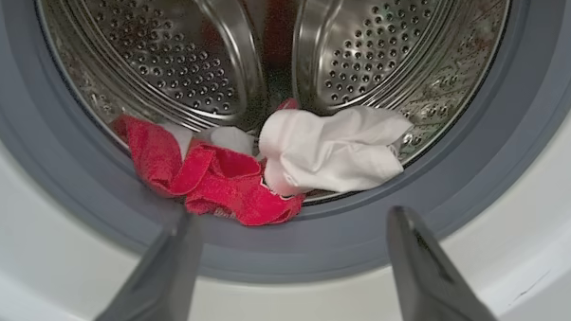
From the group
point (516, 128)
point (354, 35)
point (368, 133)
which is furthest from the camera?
point (354, 35)

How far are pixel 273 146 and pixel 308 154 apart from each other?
0.086 ft

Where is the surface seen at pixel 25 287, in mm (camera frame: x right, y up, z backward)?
(-153, -75, -278)

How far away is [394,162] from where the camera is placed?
0.332 metres

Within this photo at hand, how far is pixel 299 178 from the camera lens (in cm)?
33.8

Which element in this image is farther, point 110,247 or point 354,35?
point 354,35

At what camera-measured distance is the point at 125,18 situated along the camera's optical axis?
46.5cm

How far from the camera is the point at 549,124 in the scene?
0.838 ft

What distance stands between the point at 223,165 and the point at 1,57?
0.160 metres

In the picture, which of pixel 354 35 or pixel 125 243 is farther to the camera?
pixel 354 35

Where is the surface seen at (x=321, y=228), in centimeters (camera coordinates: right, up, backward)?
(2.4, -4.7, -31.7)

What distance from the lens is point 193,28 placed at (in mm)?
499

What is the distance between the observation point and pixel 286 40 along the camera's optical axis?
519mm

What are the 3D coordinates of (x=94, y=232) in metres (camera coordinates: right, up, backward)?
(-0.108, -0.041, -0.269)

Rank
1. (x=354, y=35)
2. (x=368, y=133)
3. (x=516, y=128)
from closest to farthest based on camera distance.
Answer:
(x=516, y=128), (x=368, y=133), (x=354, y=35)

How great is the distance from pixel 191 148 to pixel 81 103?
75mm

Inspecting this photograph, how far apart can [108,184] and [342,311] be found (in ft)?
0.586

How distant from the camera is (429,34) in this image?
1.762 ft

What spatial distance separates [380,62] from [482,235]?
301mm

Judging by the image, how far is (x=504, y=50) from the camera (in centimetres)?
26.4

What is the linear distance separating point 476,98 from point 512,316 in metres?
0.156

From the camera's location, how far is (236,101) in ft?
1.735
